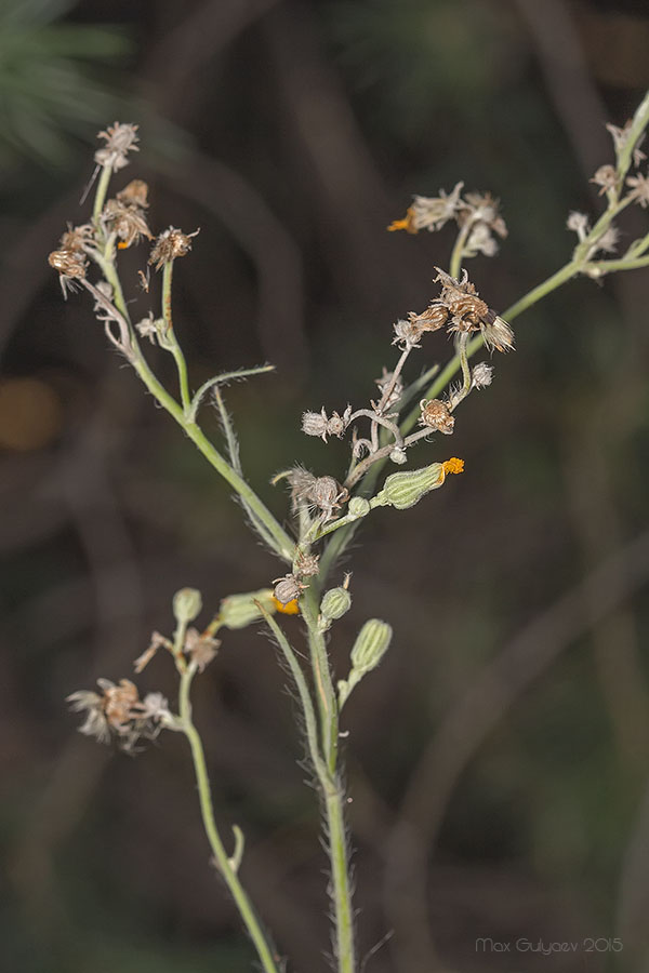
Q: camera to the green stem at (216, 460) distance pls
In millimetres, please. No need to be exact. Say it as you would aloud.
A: one hundred seventy-one millimetres
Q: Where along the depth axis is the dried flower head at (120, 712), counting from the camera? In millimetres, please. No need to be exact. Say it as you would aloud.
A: two hundred millimetres
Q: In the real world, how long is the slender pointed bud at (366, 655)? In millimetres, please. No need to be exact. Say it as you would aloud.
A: twelve millimetres
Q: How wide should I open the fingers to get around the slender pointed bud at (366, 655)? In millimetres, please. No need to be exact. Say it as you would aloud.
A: four millimetres
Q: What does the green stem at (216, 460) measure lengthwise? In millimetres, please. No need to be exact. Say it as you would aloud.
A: thirty millimetres
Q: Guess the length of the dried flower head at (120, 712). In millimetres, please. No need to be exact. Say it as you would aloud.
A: fifteen millimetres
